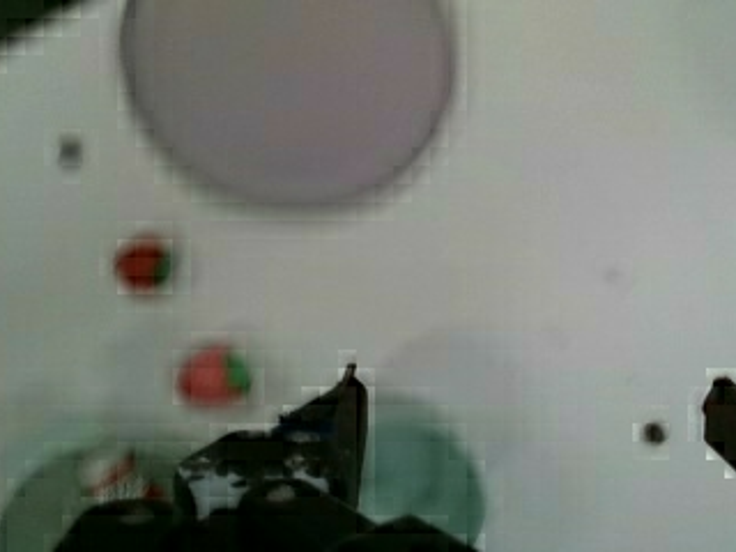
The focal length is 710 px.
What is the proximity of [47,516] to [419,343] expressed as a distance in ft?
1.008

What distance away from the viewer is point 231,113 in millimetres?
538

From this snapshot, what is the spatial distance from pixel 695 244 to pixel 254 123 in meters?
0.346

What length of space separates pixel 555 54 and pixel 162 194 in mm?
316

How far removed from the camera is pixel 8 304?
54.7cm

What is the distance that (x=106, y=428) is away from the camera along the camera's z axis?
547mm

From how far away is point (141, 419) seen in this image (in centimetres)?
54.7

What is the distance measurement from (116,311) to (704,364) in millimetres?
447

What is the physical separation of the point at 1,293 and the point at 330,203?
0.840ft

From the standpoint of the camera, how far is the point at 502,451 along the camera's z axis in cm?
53.7

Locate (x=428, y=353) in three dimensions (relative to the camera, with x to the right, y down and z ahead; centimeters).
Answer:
(4.7, 5.9, 54.0)

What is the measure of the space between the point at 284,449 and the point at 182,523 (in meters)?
0.027

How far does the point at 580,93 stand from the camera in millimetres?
532

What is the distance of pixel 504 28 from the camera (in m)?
0.534

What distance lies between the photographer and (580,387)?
0.534m

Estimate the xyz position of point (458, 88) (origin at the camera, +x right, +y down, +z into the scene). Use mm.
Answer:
(69, -143, 537)

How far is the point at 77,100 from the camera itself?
545mm

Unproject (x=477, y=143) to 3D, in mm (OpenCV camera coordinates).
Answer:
(83, -101, 536)
